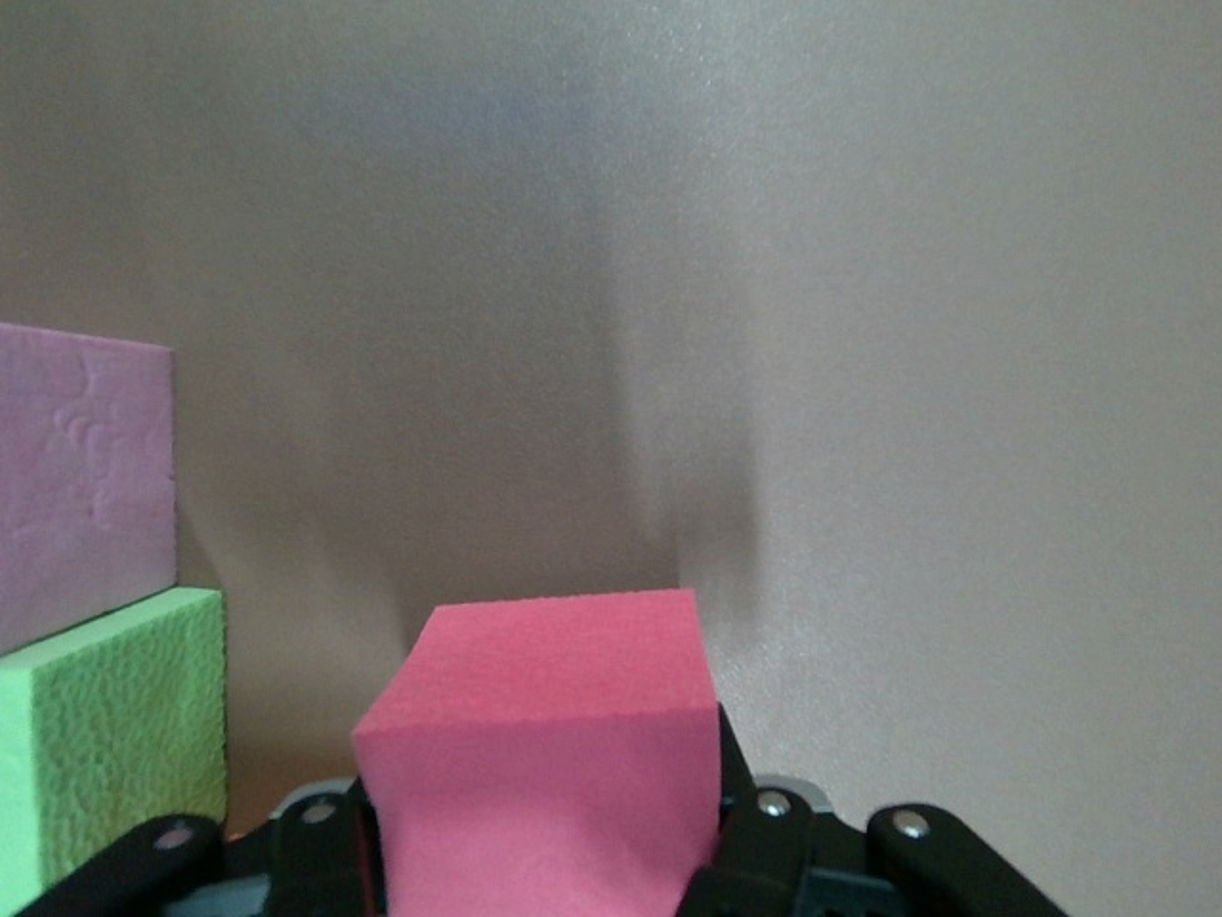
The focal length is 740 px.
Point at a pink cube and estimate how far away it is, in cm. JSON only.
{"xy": [86, 402], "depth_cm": 15.2}
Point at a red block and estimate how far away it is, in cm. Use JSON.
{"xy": [541, 753], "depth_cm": 11.1}
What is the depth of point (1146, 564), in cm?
18.4
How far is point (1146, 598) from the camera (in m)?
0.185
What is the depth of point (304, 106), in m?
0.177
